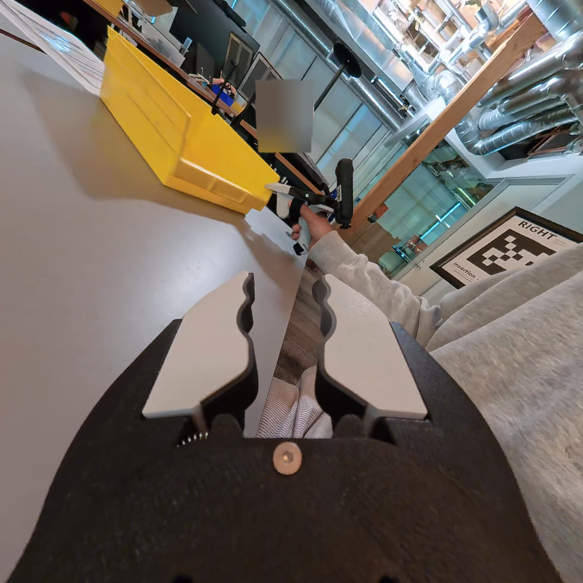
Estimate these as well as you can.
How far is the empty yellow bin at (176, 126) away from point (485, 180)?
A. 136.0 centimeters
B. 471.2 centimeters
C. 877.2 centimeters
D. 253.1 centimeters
B. 471.2 centimeters
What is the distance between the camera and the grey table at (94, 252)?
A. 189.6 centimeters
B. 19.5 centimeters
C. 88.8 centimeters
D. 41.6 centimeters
B. 19.5 centimeters
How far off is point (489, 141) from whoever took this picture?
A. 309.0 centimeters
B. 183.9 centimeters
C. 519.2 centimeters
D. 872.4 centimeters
A. 309.0 centimeters
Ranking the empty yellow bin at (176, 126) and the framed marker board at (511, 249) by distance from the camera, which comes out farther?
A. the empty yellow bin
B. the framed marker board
B. the framed marker board
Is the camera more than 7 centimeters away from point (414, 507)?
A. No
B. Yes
A. No
